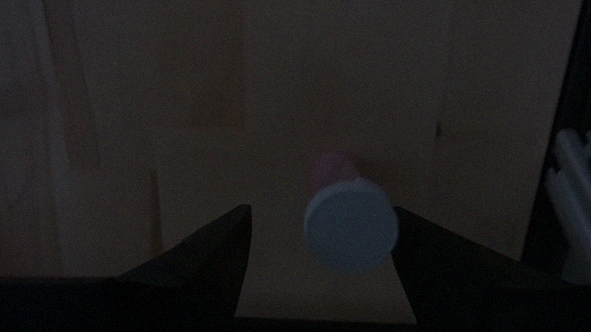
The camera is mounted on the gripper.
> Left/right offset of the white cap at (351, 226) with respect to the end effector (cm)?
0.5 cm to the right
